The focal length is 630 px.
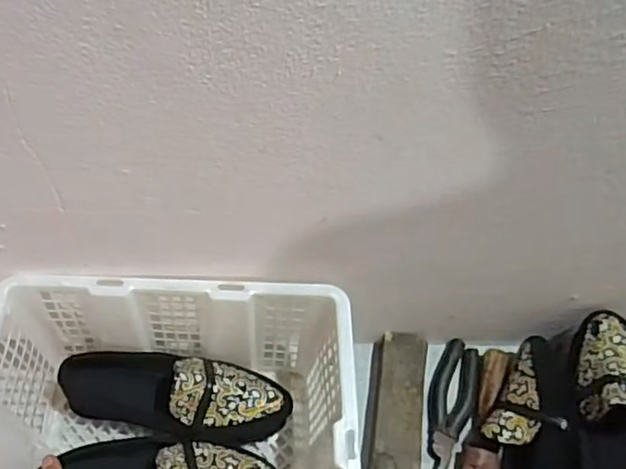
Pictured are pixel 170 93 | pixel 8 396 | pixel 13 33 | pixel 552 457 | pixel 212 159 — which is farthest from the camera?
pixel 552 457

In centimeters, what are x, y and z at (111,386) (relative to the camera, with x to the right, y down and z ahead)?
(-22.1, 16.7, 66.3)

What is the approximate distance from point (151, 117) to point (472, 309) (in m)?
0.418

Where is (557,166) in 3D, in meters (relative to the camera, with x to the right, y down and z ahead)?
(0.182, -0.051, 0.510)

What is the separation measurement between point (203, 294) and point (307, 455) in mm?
216

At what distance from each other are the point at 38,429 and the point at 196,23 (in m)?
0.498

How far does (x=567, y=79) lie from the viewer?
0.434m

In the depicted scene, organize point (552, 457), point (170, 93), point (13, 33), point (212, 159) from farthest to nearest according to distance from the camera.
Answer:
point (552, 457), point (212, 159), point (170, 93), point (13, 33)

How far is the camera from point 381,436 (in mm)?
680

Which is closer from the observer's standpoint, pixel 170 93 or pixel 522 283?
pixel 170 93

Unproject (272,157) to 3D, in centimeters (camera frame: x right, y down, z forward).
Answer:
(-3.1, -5.8, 48.0)

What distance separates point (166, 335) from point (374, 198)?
28.6 centimetres

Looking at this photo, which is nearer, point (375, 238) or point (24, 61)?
point (24, 61)

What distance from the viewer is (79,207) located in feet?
1.682

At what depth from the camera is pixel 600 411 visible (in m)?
0.627

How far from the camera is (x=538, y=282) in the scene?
664mm

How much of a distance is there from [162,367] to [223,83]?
379mm

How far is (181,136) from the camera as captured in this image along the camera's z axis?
457 mm

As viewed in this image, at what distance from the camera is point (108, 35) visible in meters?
0.374

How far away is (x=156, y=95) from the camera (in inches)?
16.49

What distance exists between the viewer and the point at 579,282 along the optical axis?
2.175 feet

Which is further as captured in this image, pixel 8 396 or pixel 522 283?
pixel 522 283

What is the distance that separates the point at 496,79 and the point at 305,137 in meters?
0.129
